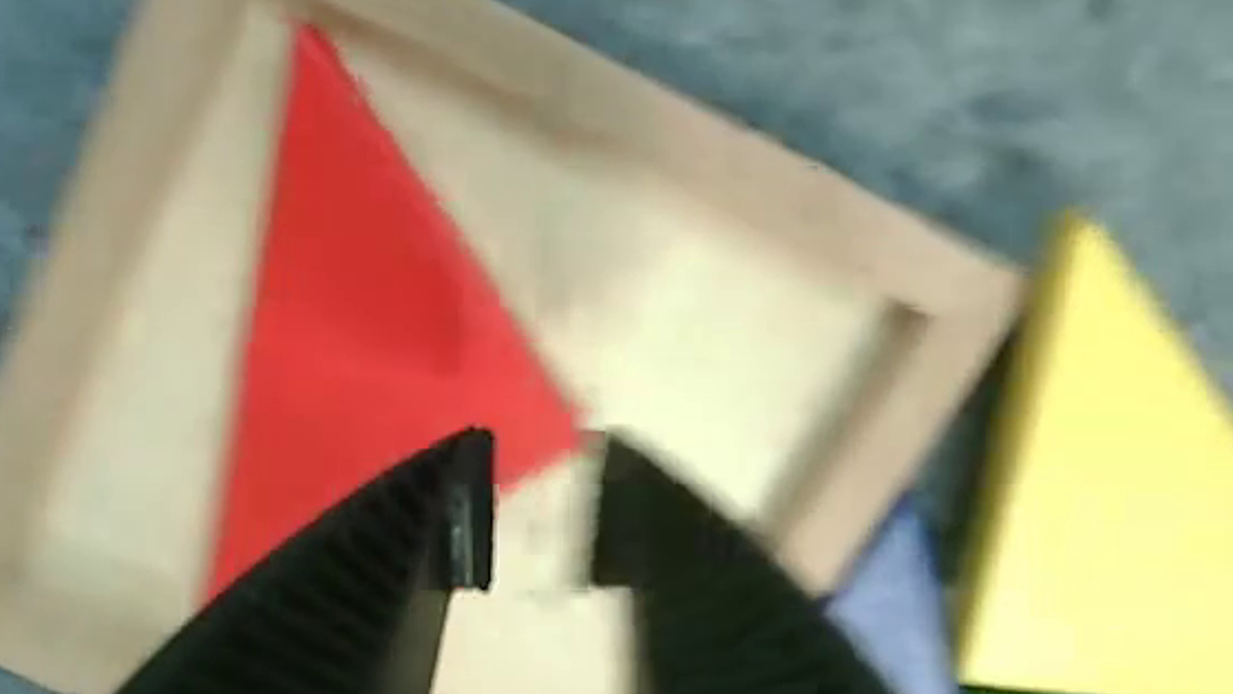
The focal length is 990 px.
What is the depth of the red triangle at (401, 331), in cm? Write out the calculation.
True size ≈ 4.0 cm
Endpoints: (253, 310), (537, 352)
Size in pixels = sqrt((537 - 253)^2 + (352 - 310)^2) = 287 px
Distance from the camera = focal length * true size / size in pixels = 990 * 4.0 / 287 = 13.8 cm
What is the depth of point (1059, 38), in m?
0.134
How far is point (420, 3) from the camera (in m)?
0.126
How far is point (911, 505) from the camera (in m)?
0.143
